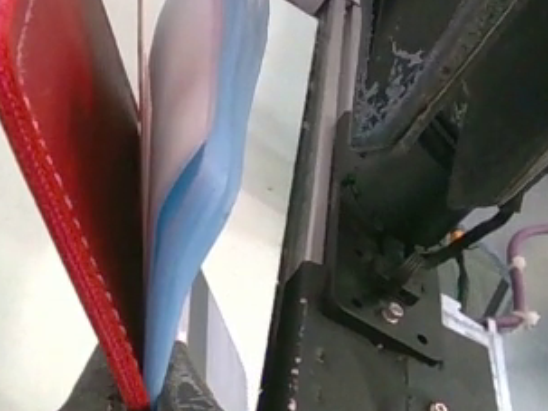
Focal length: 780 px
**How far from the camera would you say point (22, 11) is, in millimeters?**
around 92 millimeters

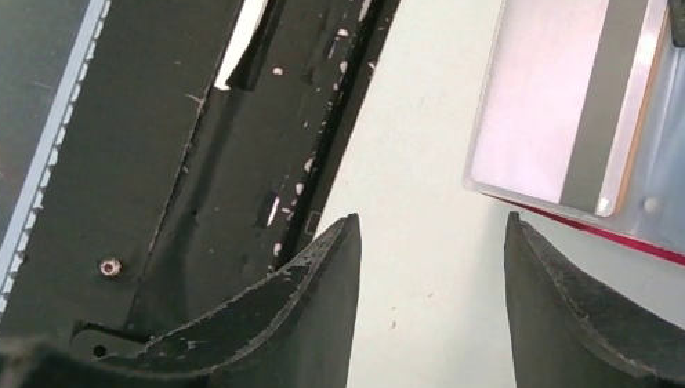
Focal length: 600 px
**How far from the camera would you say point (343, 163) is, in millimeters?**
around 316 millimeters

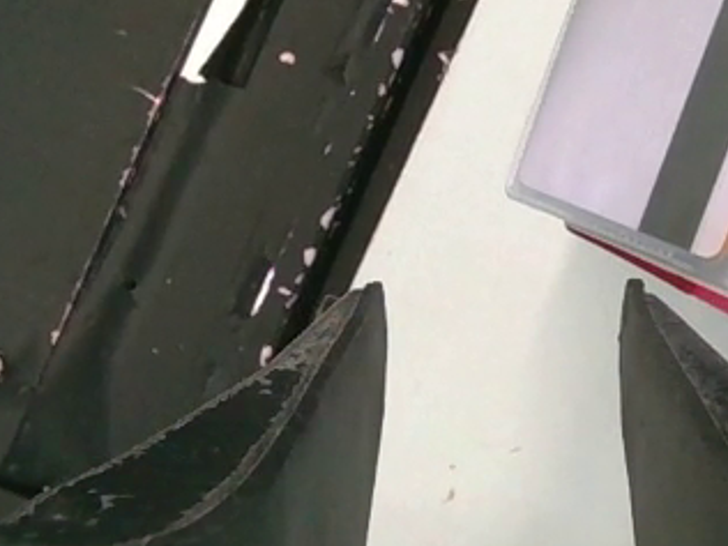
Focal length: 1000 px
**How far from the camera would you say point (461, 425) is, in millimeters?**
around 320 millimeters

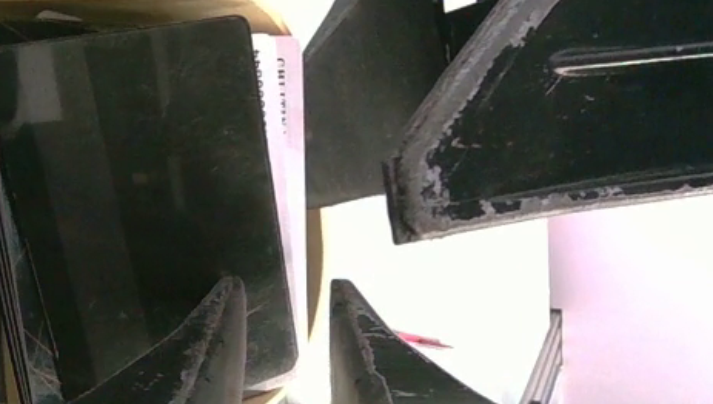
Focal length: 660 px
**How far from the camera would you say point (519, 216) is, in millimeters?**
around 106 millimeters

